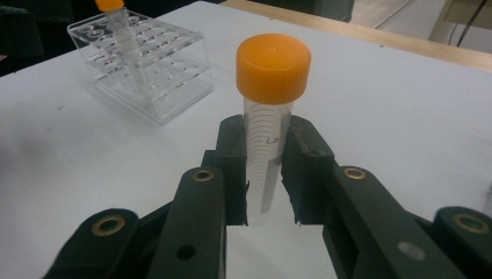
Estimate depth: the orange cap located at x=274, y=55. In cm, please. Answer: 6.1 centimeters
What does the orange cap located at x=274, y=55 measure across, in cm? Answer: 1.7 centimeters
